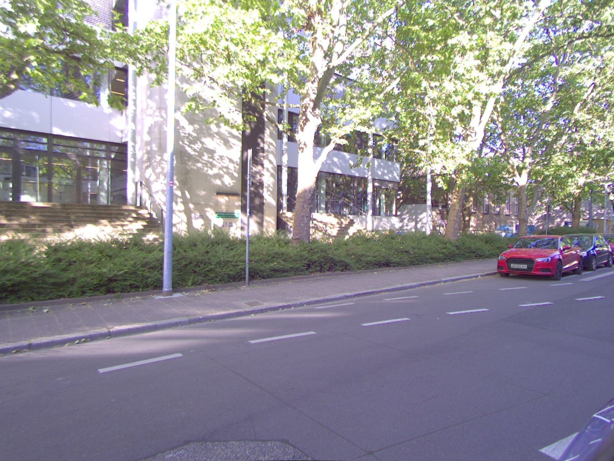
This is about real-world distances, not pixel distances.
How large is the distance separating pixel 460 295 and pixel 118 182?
19.2 meters

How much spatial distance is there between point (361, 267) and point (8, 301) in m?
9.13

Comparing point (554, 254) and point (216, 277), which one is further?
point (554, 254)

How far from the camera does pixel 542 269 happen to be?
39.8 feet

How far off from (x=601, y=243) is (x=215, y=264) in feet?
51.9

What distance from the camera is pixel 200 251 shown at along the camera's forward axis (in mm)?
9282

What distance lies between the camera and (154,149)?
1636 centimetres

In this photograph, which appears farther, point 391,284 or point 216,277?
point 391,284

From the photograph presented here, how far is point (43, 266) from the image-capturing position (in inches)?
275

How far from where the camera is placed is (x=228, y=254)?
382 inches

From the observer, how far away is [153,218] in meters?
16.4

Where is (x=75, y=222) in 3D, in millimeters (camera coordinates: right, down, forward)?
(-8273, -288, 13429)

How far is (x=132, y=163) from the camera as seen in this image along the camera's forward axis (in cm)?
1606

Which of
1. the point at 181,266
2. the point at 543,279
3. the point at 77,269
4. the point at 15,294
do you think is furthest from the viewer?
the point at 543,279

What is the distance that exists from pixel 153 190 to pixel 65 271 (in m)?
9.57

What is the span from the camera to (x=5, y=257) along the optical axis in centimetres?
686

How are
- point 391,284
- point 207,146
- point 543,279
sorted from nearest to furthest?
point 391,284 < point 543,279 < point 207,146

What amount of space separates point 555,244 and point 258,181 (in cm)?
1300

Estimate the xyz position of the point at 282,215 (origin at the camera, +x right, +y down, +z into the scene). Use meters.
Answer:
(-1.37, -0.78, 20.97)

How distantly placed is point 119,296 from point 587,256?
1666 cm

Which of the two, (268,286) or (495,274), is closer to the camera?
(268,286)

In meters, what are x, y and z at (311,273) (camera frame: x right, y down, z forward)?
(0.11, 1.16, 10.82)

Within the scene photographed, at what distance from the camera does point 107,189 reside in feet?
63.0
